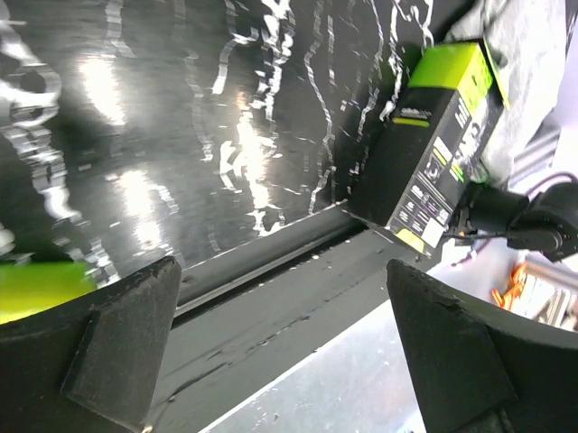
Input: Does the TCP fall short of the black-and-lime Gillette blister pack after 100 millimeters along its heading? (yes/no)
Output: Yes
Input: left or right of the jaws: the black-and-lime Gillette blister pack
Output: right
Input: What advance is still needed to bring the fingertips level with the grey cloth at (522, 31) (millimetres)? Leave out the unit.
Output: 345
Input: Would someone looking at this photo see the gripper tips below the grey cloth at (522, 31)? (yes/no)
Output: Yes
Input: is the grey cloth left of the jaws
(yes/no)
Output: No
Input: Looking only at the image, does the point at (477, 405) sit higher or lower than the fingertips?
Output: Lower
